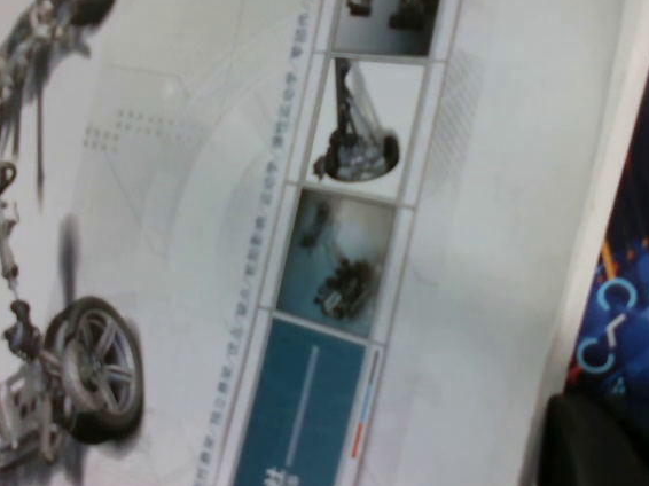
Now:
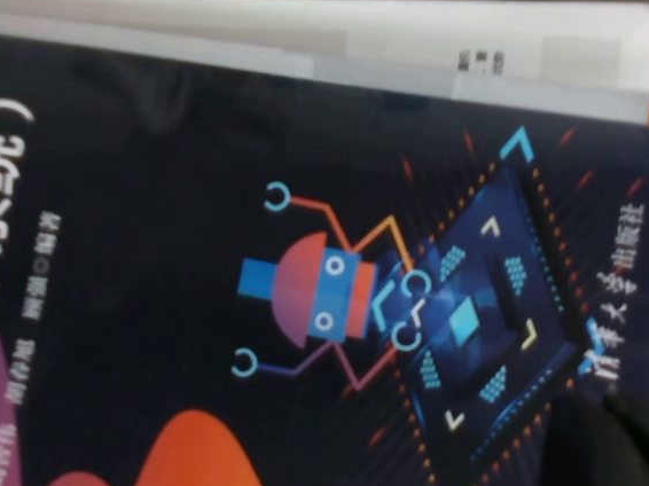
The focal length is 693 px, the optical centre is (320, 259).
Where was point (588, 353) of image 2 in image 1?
out of view
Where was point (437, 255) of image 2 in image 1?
out of view
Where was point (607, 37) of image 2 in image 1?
out of view
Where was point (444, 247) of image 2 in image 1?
out of view
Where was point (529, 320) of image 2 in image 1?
out of view
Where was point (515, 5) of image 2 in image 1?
out of view
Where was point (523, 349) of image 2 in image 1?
out of view
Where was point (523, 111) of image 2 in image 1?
out of view
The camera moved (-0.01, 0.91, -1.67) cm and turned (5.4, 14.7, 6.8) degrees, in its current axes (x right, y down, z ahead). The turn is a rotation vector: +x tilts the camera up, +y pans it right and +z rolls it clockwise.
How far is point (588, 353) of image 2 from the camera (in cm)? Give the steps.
Same point in image 1: out of view, so can't triangulate
Estimated depth ≈ 14.4 cm
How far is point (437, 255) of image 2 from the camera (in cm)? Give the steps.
Same point in image 1: out of view, so can't triangulate
Estimated depth ≈ 15.1 cm
